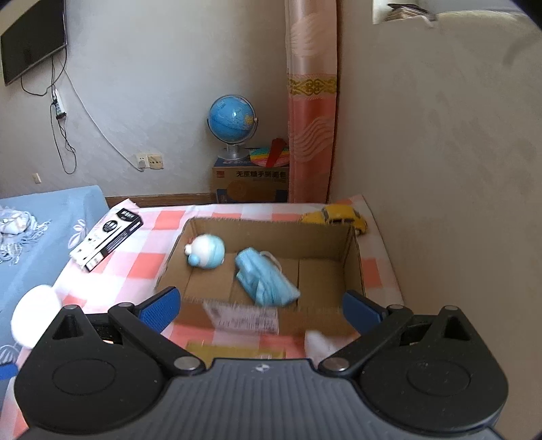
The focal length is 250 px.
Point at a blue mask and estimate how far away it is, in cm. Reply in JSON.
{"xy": [266, 282], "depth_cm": 30.2}
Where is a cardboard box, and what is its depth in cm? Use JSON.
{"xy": [335, 317], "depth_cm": 23.3}
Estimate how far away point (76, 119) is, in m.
1.090
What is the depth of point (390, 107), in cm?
34.1
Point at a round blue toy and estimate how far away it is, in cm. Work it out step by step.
Location: (206, 252)
Edge pixels: (184, 251), (225, 251)
Span in pixels = 225 − 184 = 41 px
True span ≈ 5.5 cm
Depth = focal length × true span / span in pixels = 250 × 5.5 / 41 = 33.5 cm
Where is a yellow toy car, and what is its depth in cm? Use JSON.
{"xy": [339, 216], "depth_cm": 38.9}
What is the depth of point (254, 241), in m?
0.355
